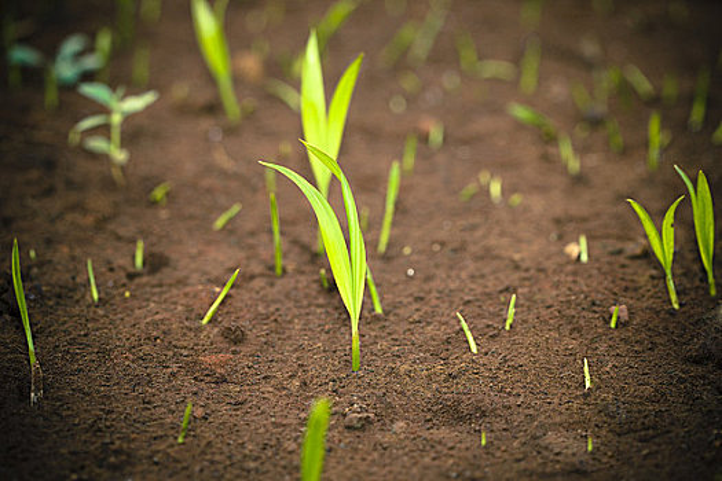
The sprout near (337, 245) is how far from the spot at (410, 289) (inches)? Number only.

2.7

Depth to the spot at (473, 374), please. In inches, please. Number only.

12.6

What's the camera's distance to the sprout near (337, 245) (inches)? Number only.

11.9

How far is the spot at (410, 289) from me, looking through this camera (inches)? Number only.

14.3

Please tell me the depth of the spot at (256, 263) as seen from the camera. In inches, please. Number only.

14.8

